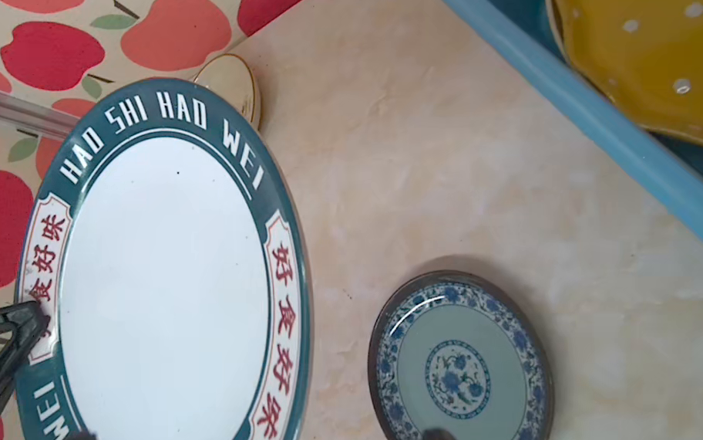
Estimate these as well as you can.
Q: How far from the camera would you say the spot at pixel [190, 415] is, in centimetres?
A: 20.0 centimetres
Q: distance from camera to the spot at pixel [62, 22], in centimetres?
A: 64.9 centimetres
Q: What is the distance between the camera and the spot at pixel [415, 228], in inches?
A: 19.4 inches
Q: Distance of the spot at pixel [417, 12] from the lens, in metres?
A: 0.530 metres
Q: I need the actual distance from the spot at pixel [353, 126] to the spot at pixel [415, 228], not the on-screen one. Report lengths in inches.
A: 5.1 inches
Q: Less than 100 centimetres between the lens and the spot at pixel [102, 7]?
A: Yes
